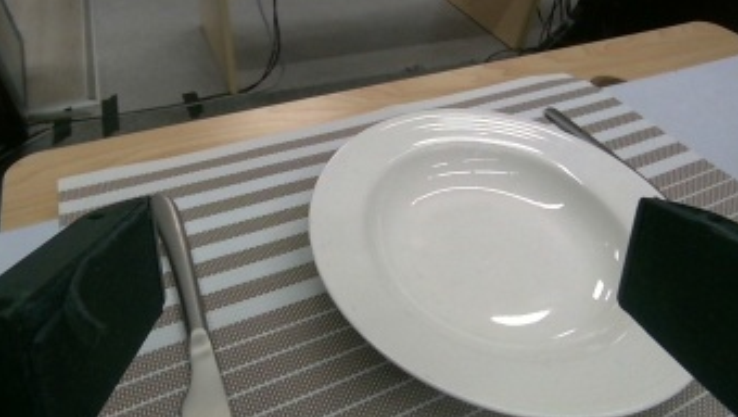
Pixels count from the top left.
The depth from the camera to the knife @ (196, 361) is 223 mm.
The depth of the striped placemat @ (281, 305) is 253 mm.
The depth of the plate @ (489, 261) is 281 mm.
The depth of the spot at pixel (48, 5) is 1960 mm.
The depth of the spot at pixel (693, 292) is 83 mm.
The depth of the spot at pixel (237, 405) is 214 mm.
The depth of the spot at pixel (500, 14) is 2003 mm.
